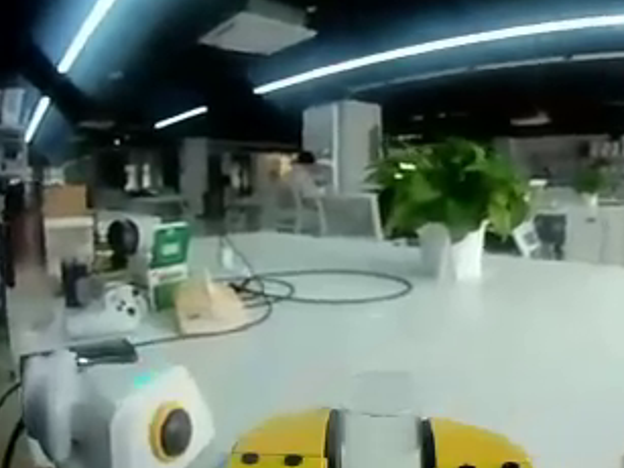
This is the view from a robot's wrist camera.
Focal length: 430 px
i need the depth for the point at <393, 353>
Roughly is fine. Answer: 21 inches
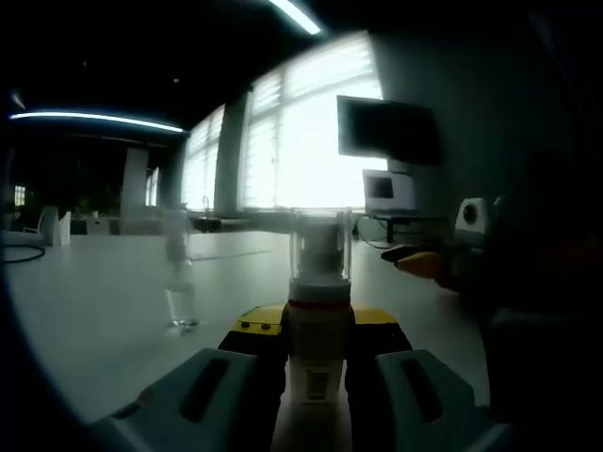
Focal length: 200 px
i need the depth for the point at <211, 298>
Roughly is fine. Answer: 10 inches
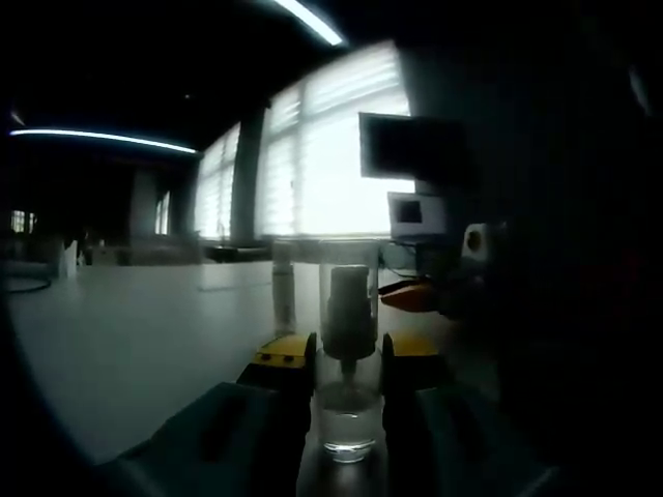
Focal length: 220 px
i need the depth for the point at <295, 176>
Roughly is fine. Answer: 80 inches
